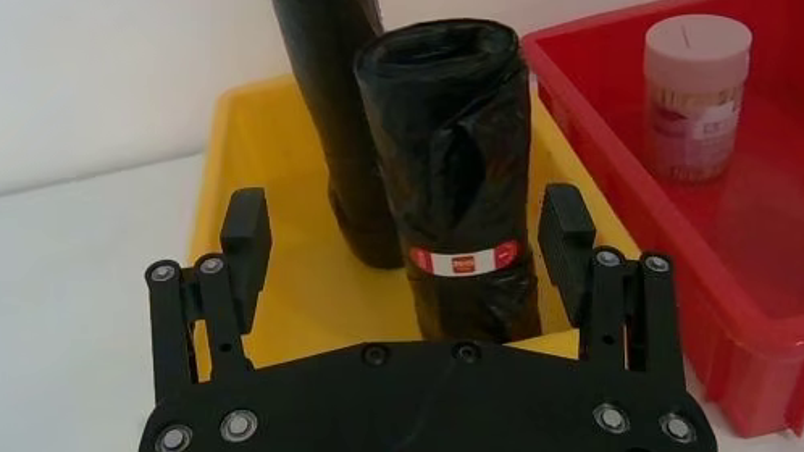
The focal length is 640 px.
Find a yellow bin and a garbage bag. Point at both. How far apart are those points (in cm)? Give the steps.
Yellow bin: at (323, 301), depth ≈ 35.5 cm
Garbage bag: at (444, 83), depth ≈ 17.6 cm
Gap across the image ≈ 11.4 cm
Depth gap = 35.5 - 17.6 = 17.9 cm
Straight-line distance = √(gap across the image² + depth gap²) = √(11.4² + 17.9²) = 21.2 cm
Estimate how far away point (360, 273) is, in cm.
36.5
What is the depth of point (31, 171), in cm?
51.9
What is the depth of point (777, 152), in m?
0.391
